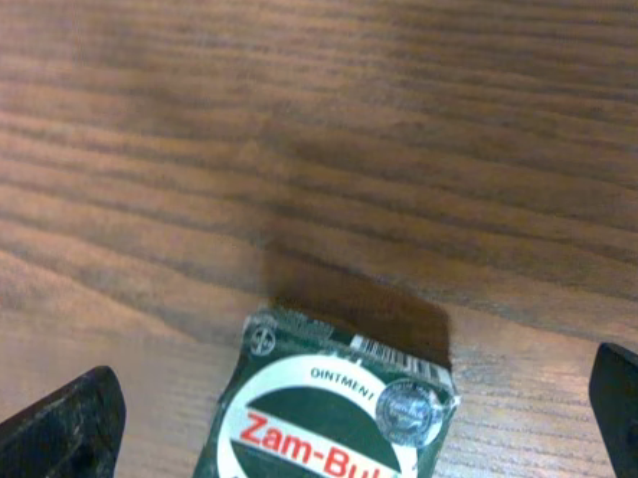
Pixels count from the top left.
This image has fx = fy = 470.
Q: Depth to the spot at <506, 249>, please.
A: Maybe 14.5 cm.
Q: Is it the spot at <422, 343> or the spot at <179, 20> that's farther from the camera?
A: The spot at <179, 20> lies farther out.
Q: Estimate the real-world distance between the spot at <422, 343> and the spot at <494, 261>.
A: Just about 3.5 cm.
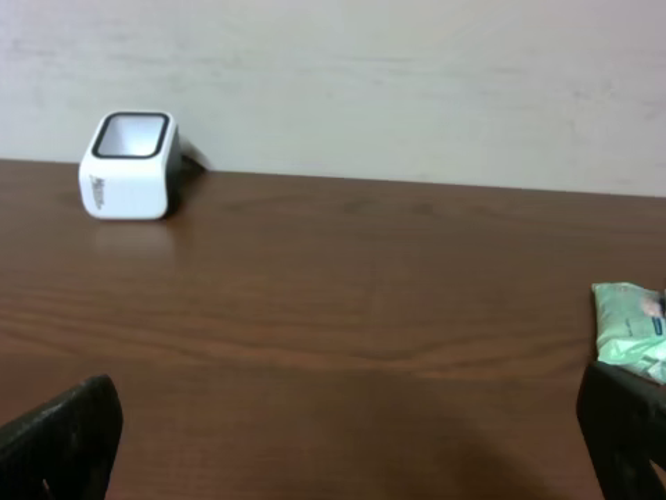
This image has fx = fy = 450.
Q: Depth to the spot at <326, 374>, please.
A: Maybe 32.0 cm.
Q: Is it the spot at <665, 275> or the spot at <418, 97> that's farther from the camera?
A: The spot at <418, 97> lies farther out.
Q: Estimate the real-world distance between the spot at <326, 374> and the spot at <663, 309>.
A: Just about 26.9 cm.
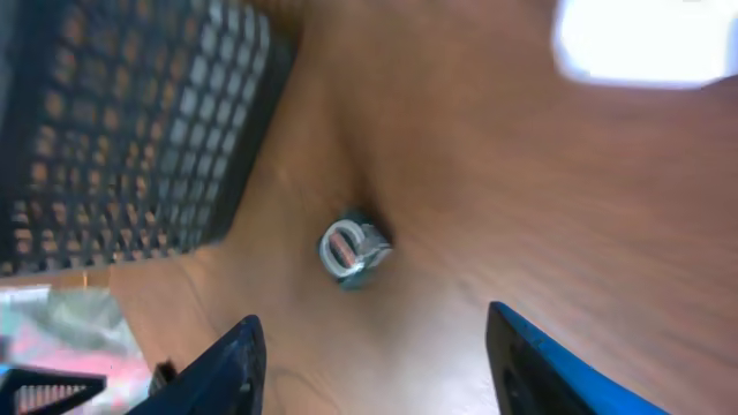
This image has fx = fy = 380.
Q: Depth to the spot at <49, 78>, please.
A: Maybe 31.3 cm.
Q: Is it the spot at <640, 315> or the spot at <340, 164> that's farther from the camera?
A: The spot at <340, 164> lies farther out.
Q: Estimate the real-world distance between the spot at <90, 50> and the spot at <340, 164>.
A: Just about 25.1 cm.
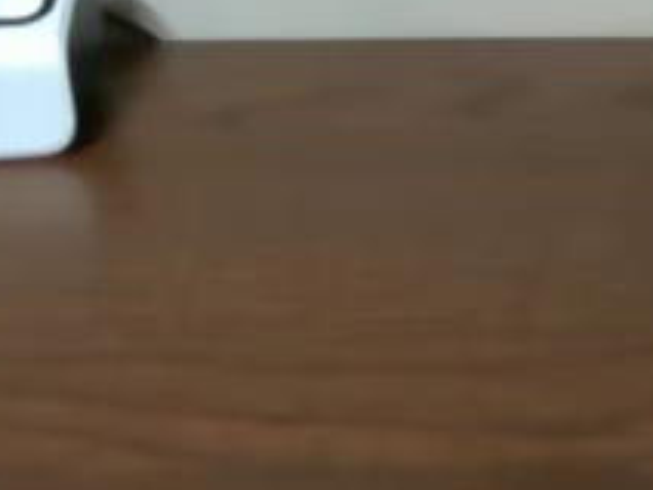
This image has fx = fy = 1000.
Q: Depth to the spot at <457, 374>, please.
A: Maybe 36.0 cm.
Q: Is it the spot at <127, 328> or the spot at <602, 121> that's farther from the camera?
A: The spot at <602, 121> lies farther out.
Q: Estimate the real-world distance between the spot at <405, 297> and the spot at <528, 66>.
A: Just about 22.3 cm.
